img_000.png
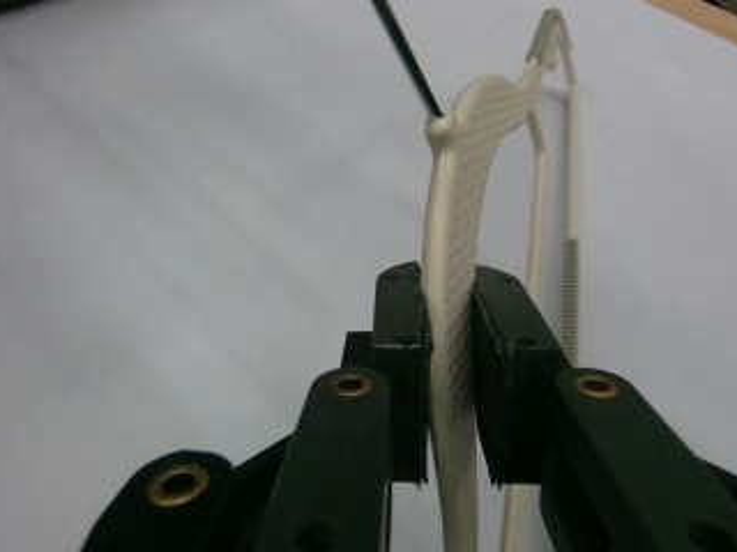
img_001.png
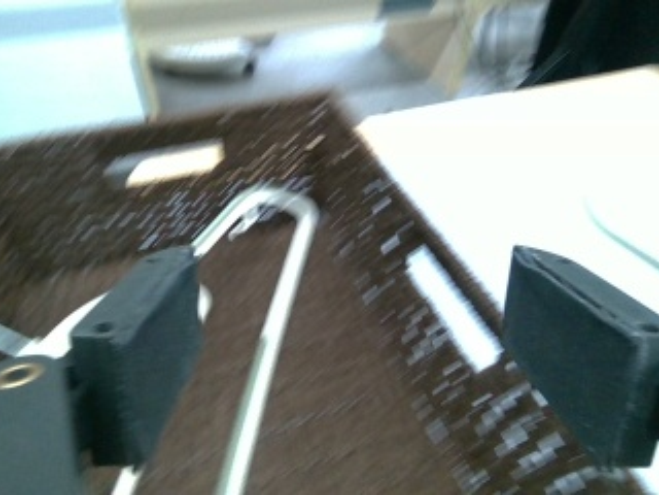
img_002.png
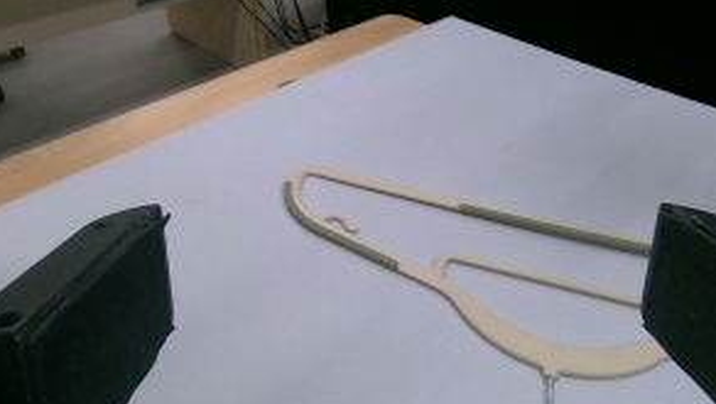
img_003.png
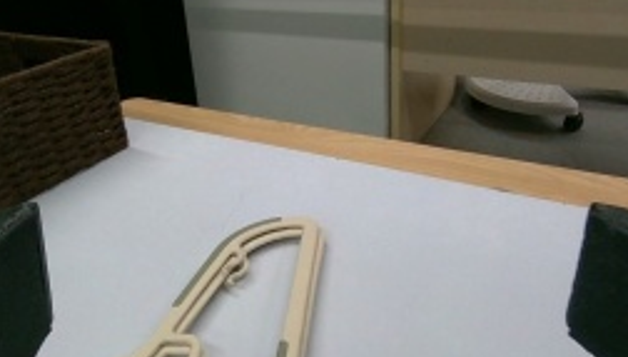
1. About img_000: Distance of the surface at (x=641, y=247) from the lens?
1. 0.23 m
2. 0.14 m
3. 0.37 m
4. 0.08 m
1
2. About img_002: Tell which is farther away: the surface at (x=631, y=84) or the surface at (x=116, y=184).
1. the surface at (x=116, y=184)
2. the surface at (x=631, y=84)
2
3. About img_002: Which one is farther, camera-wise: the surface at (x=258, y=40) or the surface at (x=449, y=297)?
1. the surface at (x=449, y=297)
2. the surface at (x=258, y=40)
2
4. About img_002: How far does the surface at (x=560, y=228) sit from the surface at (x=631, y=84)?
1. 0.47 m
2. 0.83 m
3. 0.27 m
3
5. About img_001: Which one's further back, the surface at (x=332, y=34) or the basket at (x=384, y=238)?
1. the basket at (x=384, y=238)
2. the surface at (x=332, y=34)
2
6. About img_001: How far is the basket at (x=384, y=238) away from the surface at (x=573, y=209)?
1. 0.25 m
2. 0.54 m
1
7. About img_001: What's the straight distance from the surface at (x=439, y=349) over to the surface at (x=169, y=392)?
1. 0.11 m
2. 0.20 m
2
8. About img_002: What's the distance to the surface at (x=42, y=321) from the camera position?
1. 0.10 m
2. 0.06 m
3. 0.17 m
2
